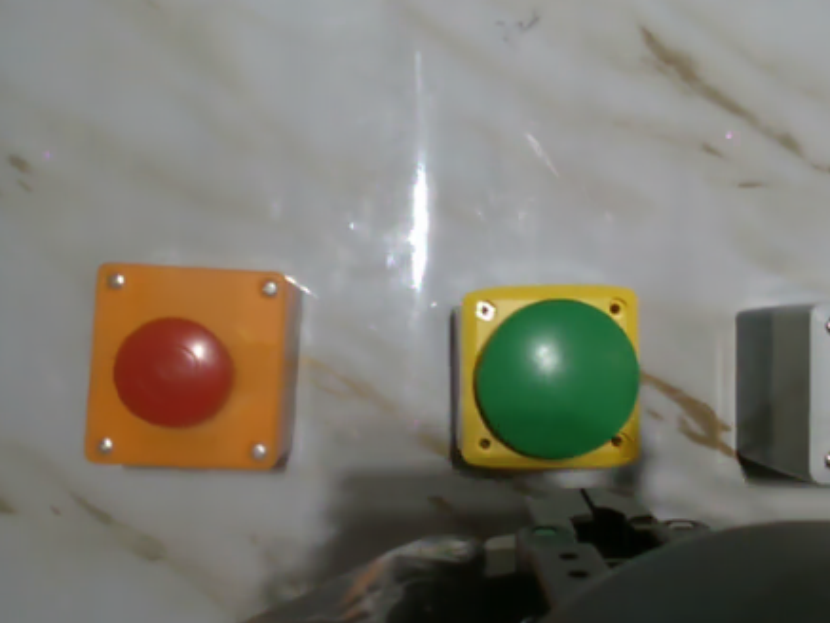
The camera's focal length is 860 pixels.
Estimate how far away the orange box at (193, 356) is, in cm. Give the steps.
Physical span ≈ 7.8 cm
Edge pixels: (187, 468), (199, 268)
Apparent span = √((199 - 187)² + (468 - 268)²) = 200 px
Distance from the camera = focal length · physical span / apparent span = 860 · 7.8 / 200 = 33.5 cm
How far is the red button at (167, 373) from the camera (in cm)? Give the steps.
Physical span ≈ 4.1 cm
Edge pixels: (114, 373), (232, 373)
Apparent span = 232 - 114 = 118 px
Distance from the camera = focal length · physical span / apparent span = 860 · 4.1 / 118 = 29.9 cm
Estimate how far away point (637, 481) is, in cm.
40.8
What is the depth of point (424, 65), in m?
0.40
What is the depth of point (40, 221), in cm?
39.3
